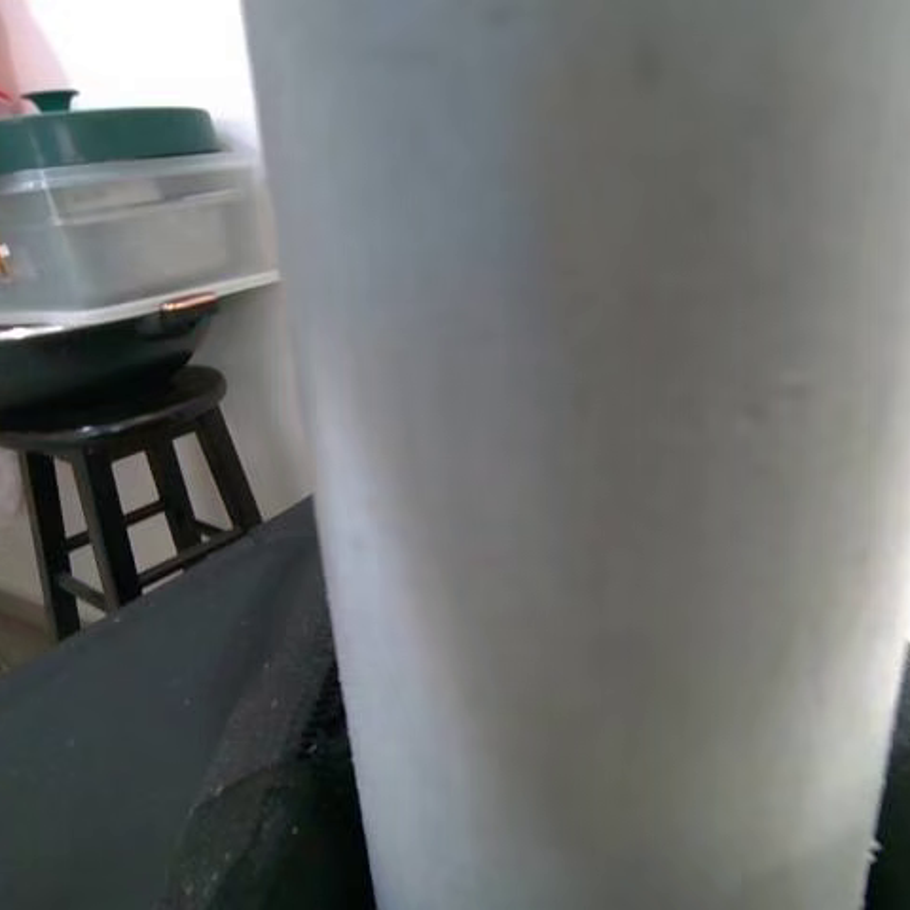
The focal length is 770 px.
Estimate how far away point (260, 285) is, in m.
0.982
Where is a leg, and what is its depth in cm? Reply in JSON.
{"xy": [36, 465], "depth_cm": 97.6}
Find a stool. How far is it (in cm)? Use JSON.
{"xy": [88, 435], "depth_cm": 87.8}
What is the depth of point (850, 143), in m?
0.042
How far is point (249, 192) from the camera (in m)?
0.969
